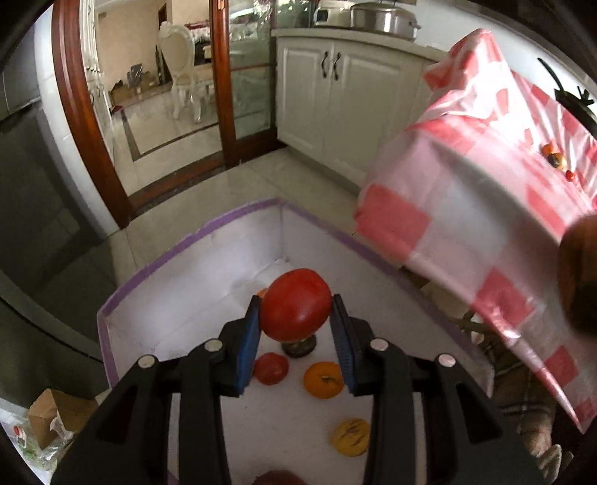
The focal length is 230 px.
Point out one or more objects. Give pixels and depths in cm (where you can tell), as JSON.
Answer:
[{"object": "orange fruit", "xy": [324, 379], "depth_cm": 20.7}, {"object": "wood-framed glass door", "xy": [224, 75]}, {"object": "cardboard box", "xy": [52, 414]}, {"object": "red-and-white checked cloth", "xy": [485, 209], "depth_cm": 11.4}, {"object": "smaller red tomato", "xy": [271, 368], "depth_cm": 22.0}, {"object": "yellow fruit", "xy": [351, 437], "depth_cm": 18.2}]

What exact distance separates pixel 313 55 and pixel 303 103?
278 mm

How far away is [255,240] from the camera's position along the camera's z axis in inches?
11.19

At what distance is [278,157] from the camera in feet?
4.51

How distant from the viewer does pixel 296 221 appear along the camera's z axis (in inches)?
10.33

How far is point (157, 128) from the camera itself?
172.8cm

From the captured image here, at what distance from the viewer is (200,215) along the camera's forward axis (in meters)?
1.06

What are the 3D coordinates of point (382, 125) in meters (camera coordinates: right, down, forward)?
(0.329, -0.466, 0.762)

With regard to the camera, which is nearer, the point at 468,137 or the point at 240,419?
the point at 468,137

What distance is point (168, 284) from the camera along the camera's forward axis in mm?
220

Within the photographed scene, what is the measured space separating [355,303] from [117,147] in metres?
2.57

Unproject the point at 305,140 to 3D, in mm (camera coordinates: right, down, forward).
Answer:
(43, -573, 1166)

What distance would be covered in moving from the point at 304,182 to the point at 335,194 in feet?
0.61

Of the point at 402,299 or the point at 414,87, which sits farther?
the point at 414,87

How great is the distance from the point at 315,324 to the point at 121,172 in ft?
6.34

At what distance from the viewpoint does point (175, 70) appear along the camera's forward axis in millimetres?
1372

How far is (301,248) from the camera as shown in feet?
0.95
